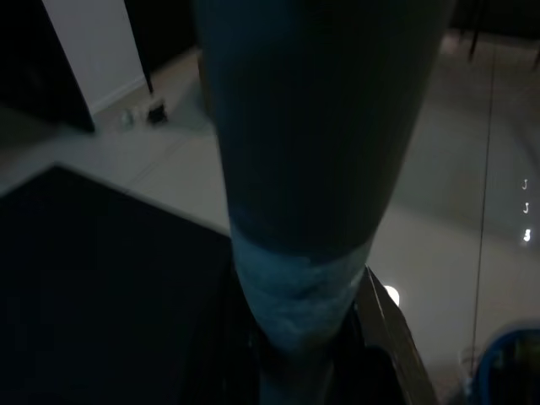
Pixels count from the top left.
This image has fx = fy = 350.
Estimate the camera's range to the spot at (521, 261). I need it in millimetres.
The camera is 838 mm from the spot at (521, 261).

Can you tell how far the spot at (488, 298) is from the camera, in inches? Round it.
It's roughly 31 in from the lens.

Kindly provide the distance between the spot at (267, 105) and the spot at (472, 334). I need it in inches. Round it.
Around 33 in, point to point.

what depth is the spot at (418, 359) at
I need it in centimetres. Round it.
Approximately 6 cm.

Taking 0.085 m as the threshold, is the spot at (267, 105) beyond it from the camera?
nope

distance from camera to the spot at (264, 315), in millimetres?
Somewhere near 64 mm.

